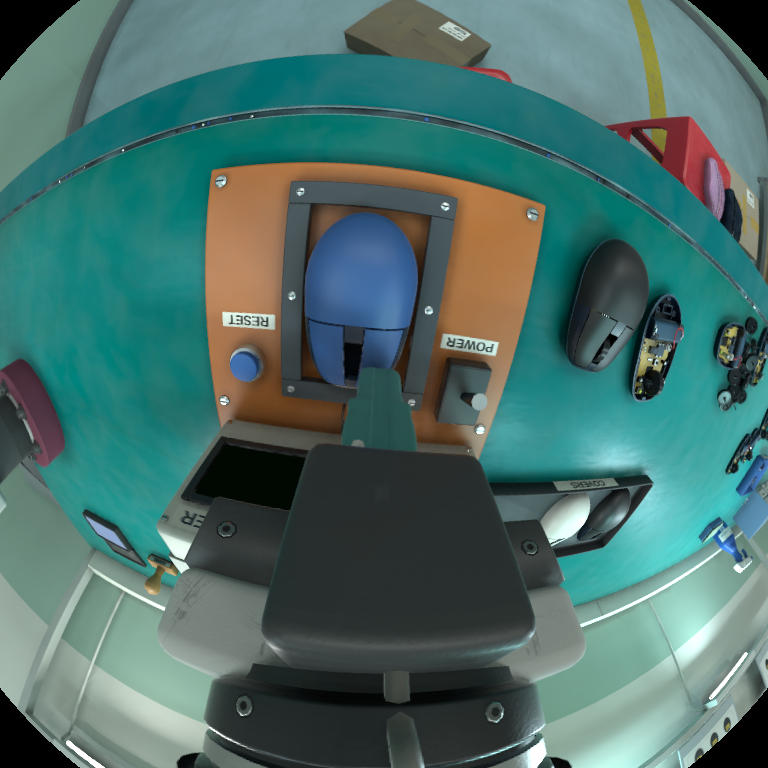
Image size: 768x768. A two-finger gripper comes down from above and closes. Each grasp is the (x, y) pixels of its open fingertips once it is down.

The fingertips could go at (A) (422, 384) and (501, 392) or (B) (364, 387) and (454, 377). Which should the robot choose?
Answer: A

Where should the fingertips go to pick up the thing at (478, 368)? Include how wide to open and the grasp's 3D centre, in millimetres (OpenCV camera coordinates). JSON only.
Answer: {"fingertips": [[425, 390], [497, 398]], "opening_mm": 52, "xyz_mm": [53, 7, 194]}

